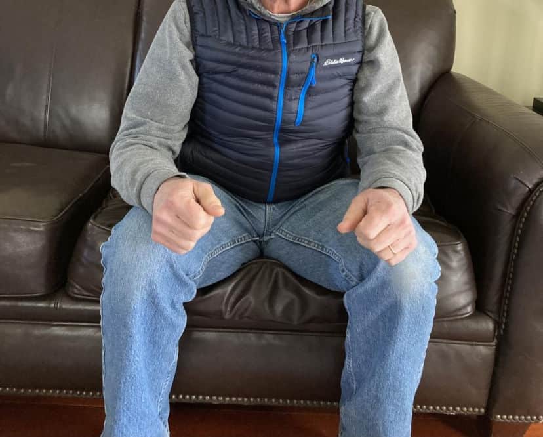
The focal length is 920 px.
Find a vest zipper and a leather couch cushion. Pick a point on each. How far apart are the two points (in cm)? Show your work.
Vest zipper: pixel (281, 95), depth ≈ 200.5 cm
Leather couch cushion: pixel (276, 279), depth ≈ 197.6 cm
Gap across the image ≈ 39.8 cm
Depth gap = 200.5 − 197.6 = 2.9 cm
Total distance = √(gap across the image² + depth gap²) = √(39.8² + 2.9²) = 39.9 cm
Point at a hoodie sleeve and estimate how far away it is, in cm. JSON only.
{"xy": [386, 119], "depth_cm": 202.9}
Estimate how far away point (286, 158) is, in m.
2.06
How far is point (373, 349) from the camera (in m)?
1.88
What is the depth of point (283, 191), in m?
2.09
